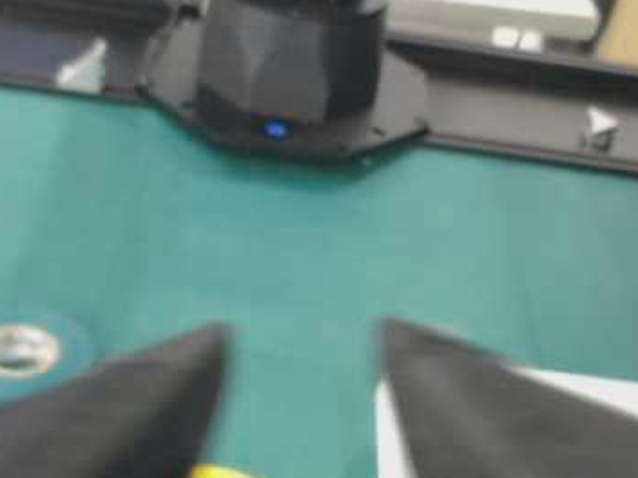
Relative to the camera, the point at 60,238 sits at a depth of sixty-six centimetres.
Relative to the camera, the point at 67,426 sits at a depth of eleven centimetres.
Relative to the camera, the point at 348,73 sits at a depth of seventy-seven centimetres.
Relative to the camera, the point at 571,286 sits at a depth of sixty-nine centimetres.
Relative to the camera, the point at 136,315 sits at a depth of sixty centimetres.
Relative to the camera, the point at 118,258 sits at a depth of sixty-five centimetres.
The scene depth at the point at 608,477 is nine centimetres.
The Euclidean distance from the point at 608,477 to the point at 136,315 measures fifty-three centimetres.
